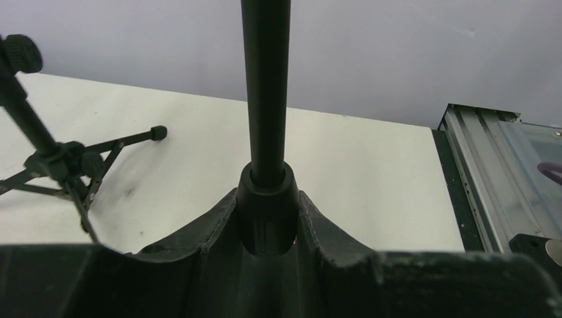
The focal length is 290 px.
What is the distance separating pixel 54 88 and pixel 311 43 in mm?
372

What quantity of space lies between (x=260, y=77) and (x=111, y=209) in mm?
253

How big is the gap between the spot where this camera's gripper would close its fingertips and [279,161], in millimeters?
55

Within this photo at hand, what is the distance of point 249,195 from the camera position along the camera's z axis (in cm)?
10.4

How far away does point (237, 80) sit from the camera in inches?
17.48

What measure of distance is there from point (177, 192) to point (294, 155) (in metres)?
0.132

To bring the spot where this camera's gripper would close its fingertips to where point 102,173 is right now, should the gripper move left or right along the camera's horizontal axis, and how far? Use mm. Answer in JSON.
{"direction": "left", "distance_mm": 146}

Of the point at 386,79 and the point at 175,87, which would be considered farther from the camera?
the point at 175,87

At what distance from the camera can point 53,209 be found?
0.868ft

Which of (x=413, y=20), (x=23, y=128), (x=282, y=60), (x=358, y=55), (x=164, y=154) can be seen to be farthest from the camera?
(x=358, y=55)

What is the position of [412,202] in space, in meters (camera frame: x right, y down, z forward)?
(0.134, 0.040, 0.288)

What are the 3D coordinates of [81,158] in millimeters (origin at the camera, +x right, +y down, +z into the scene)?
(-159, -3, 228)

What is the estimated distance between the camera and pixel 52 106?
0.377m

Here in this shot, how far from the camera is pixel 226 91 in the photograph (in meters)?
0.459

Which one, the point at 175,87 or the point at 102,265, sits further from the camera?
the point at 175,87

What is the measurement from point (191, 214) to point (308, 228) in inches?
7.85

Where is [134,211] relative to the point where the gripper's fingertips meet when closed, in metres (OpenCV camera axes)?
(-0.130, 0.029, 0.118)

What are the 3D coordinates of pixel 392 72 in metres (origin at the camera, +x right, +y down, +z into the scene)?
(0.155, -0.124, 0.393)

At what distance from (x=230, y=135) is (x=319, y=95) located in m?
0.162

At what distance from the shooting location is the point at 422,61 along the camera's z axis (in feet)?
1.237

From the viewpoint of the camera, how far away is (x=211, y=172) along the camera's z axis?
306 mm

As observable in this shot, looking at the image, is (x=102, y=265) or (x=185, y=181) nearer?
(x=102, y=265)

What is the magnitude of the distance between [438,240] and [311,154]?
0.153 metres

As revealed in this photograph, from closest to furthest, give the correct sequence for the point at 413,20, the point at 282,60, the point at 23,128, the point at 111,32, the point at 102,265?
1. the point at 102,265
2. the point at 282,60
3. the point at 23,128
4. the point at 413,20
5. the point at 111,32

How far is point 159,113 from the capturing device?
1.230ft

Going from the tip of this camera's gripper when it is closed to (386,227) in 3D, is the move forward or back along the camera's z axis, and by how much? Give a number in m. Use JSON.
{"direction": "forward", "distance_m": 0.116}

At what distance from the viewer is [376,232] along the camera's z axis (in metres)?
0.261
